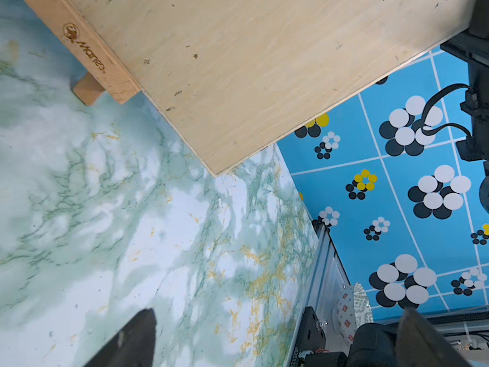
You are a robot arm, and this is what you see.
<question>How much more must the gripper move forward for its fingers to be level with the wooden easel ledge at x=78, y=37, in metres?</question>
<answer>0.171 metres.</answer>
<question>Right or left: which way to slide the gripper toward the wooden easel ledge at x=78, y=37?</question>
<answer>Left.</answer>
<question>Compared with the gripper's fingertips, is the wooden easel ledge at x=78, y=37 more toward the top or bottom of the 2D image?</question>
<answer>Top.</answer>
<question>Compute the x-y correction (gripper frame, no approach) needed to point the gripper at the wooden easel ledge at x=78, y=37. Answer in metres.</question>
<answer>0.142 metres left / 0.061 metres up.</answer>
